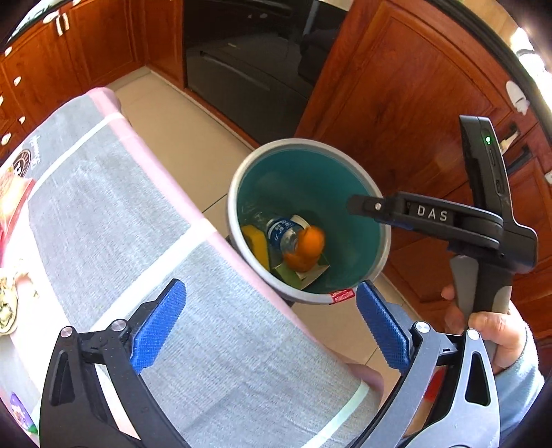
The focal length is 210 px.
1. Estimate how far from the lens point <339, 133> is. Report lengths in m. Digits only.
0.450
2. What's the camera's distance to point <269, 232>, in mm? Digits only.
380
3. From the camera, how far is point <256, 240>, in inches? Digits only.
14.4
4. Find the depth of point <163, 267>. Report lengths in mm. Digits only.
150
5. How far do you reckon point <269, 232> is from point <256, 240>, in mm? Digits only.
29
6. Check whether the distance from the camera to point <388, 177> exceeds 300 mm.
yes
